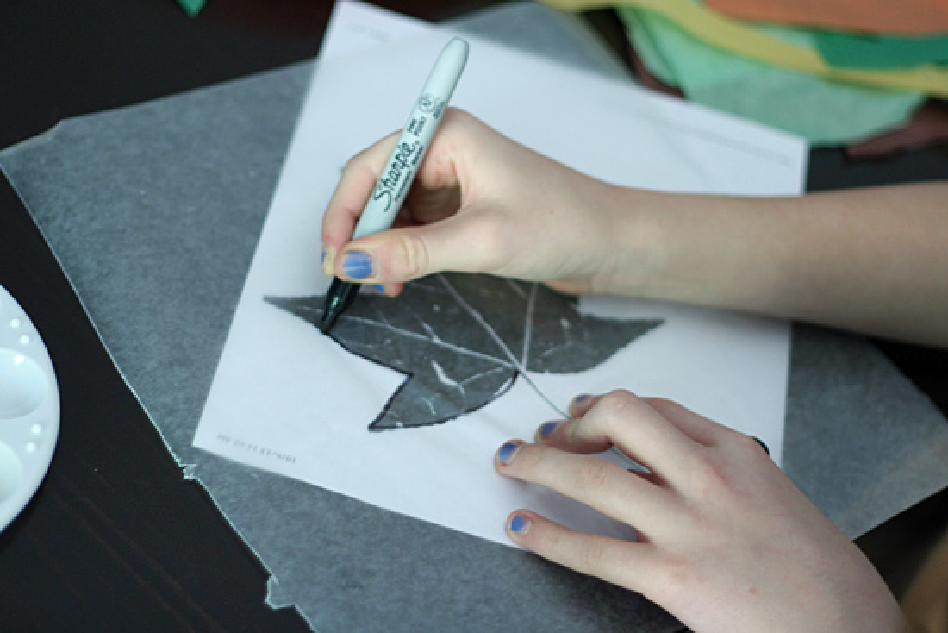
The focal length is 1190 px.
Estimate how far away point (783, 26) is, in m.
0.591
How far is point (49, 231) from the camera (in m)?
0.458
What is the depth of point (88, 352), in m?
0.440
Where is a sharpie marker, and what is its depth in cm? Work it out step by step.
Location: (402, 166)
Edge pixels: (323, 332), (461, 42)
Size in the image = √((461 - 323)² + (332 - 42)²) = 321 px
Physical size ≈ 12.0 cm
Distance = focal length · physical size / size in the image = 1190 · 12.0 / 321 = 44.5 cm
